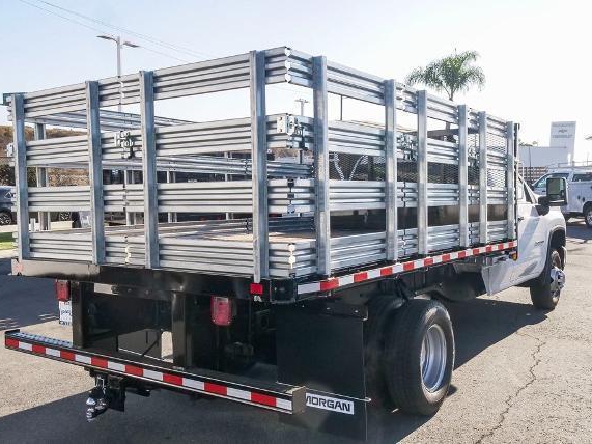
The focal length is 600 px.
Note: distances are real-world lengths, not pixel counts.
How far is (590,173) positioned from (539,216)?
1961 centimetres

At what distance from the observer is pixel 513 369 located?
19.1 ft

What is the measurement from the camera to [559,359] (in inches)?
243

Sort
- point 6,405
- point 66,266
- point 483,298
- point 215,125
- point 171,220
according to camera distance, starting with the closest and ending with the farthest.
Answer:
point 215,125, point 66,266, point 6,405, point 171,220, point 483,298

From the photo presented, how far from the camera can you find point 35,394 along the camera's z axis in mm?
5244

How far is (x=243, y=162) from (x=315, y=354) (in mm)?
2882

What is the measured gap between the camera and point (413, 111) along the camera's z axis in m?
4.30

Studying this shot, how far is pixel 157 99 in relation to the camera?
3664 millimetres

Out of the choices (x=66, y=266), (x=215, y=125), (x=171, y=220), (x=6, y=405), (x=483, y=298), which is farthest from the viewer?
(x=483, y=298)

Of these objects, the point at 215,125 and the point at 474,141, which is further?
the point at 474,141

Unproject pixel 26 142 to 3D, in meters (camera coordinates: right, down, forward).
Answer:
(-1.95, -0.57, 4.32)

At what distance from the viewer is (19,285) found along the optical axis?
10487mm

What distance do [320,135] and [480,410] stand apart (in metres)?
2.83

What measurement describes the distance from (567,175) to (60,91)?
77.7 ft

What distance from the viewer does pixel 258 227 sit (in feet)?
10.5

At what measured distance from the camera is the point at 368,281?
3.83 metres

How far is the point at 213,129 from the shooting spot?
3443 mm

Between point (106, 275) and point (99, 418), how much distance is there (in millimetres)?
1479

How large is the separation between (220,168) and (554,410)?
3.69 meters

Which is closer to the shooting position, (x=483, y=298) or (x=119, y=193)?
(x=119, y=193)

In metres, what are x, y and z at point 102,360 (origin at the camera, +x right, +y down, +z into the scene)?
(-1.33, 0.95, 4.11)

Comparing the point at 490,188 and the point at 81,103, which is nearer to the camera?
the point at 81,103

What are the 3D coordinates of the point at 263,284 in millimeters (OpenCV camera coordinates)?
(-174, 340, 3243)
